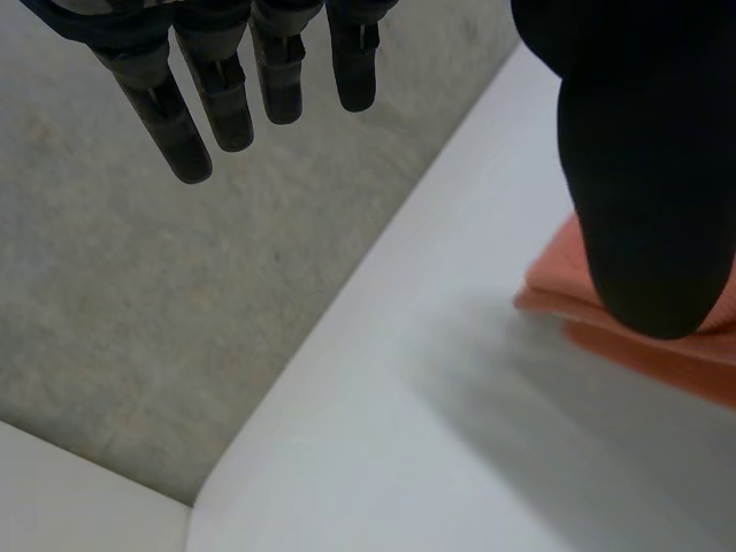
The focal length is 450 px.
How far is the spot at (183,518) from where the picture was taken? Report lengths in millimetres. 589
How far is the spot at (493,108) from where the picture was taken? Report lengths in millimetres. 573
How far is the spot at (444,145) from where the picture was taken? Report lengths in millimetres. 655
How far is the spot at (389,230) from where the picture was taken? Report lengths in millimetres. 630
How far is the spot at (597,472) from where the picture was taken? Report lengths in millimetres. 182
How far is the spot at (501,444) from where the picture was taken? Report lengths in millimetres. 231
